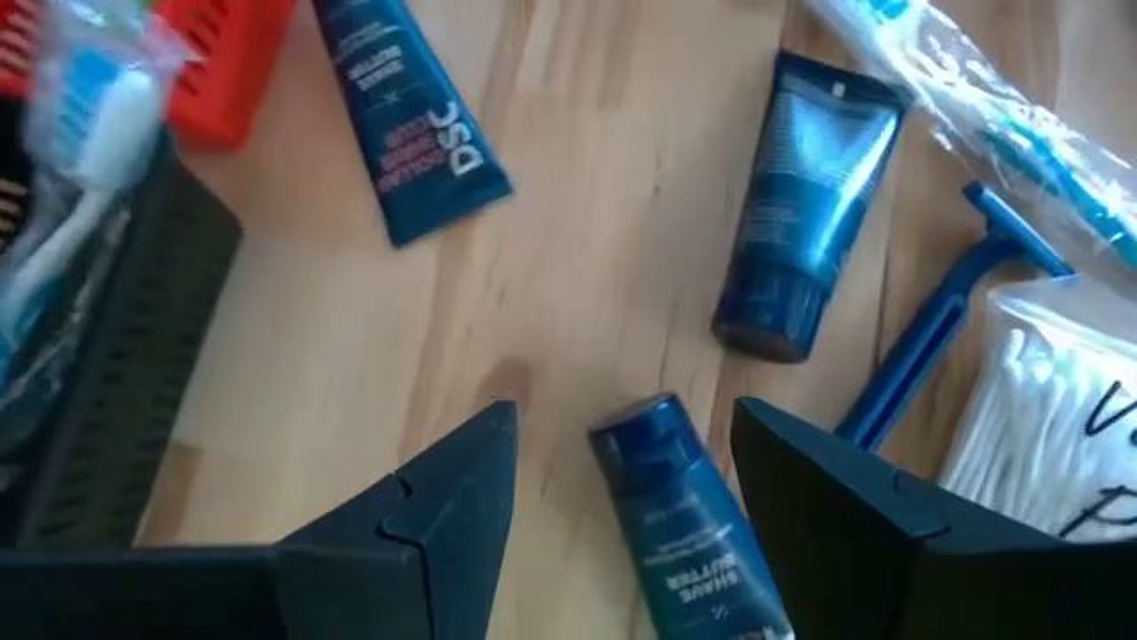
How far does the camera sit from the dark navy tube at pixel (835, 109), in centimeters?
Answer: Depth: 18.1 centimeters.
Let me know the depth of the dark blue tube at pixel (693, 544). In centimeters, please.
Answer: The depth is 15.5 centimeters.
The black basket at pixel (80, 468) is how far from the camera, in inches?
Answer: Approximately 6.3 inches.
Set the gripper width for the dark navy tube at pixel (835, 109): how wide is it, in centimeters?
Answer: Roughly 3.3 centimeters.
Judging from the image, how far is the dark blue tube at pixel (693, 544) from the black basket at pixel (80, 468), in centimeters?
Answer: About 17.3 centimeters, straight-line.
